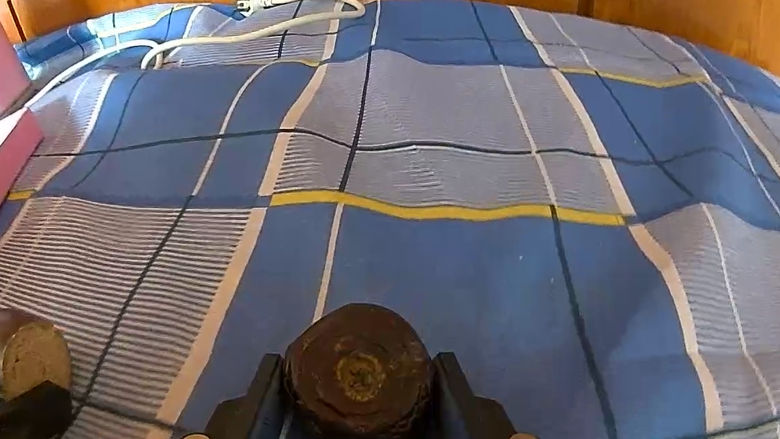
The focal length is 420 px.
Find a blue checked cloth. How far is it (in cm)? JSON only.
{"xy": [645, 254], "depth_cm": 14.3}
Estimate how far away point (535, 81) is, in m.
0.243
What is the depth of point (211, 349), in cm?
13.5
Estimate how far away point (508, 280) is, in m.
0.143
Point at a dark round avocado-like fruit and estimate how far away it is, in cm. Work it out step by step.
Position in the image: (357, 374)
Opposite edges: (302, 419), (423, 344)
Span in the image = sqrt((423 - 302)**2 + (419 - 344)**2) = 142 px
Physical span ~ 3.6 cm
Distance from the camera = focal length * physical span / span in the image = 420 * 3.6 / 142 = 10.6 cm
